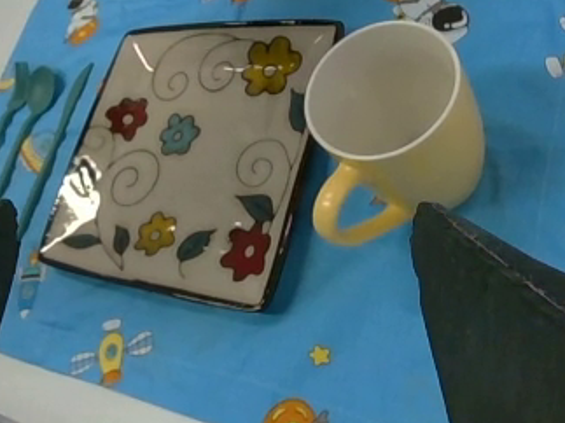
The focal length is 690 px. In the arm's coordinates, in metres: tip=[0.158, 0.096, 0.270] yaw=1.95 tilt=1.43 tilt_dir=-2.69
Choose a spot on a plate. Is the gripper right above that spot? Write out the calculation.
Plate: pixel (177, 194)
Where the gripper would land: (496, 400)
Offset right in the image ≈ -0.195 m
Offset up in the image ≈ 0.157 m
Image right, in the arm's axes = (cos(yaw), sin(yaw)) = (cos(1.95), sin(1.95)) = (-0.370, 0.929)
Image up, in the arm's axes = (-sin(yaw), cos(yaw)) = (-0.929, -0.370)
Move = offset right × image right + offset up × image up = -0.195 × (-0.370, 0.929) + 0.157 × (-0.929, -0.370) = (-0.074, -0.239) m
Goal = tip + move = (0.158, 0.096) + (-0.074, -0.239) = (0.084, -0.143) m
Length of the move = √((-0.074)² + (-0.239)²) = 0.250 m
Lined up (within 0.02 m)? 0.250 ≥ 0.02, so no
